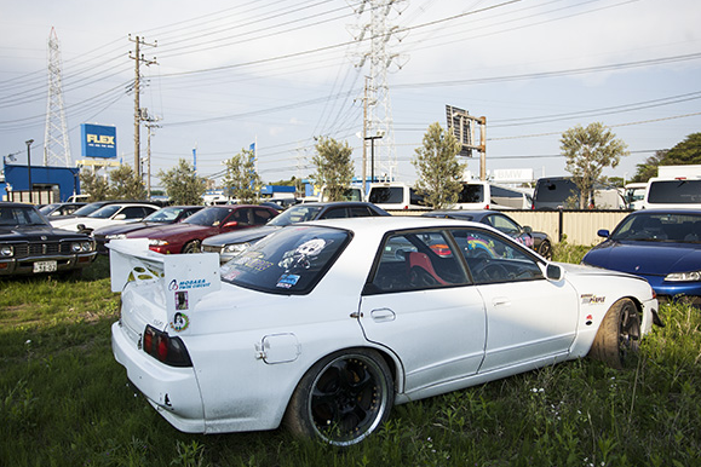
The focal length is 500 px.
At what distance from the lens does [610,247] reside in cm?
718

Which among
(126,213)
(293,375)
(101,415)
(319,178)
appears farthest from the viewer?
(319,178)

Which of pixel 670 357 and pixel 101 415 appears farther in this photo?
pixel 670 357

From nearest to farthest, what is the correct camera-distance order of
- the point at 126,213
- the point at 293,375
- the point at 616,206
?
the point at 293,375 → the point at 126,213 → the point at 616,206

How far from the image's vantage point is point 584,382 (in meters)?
3.60

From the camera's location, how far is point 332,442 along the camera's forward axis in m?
2.88

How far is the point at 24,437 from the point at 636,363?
15.0ft

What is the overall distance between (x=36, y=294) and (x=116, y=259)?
5409 millimetres

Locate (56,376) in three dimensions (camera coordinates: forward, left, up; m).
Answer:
(4.24, 2.41, -1.18)

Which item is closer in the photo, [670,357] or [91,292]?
[670,357]

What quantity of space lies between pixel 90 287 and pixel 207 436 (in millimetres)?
6637

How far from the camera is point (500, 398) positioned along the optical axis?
353 cm

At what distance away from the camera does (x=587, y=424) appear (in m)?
3.06

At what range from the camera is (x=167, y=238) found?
10.2m

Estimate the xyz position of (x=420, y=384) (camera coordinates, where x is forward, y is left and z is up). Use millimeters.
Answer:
(3225, -456, -973)

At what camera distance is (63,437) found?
3190mm

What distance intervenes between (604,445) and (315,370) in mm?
1583

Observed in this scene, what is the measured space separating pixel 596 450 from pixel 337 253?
187cm

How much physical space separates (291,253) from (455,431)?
1.57 metres

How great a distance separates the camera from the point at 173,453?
2.93 m

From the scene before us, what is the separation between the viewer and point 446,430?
3011 mm

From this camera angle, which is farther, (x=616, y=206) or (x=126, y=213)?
(x=616, y=206)

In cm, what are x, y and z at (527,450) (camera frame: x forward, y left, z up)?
(277, -99, -122)
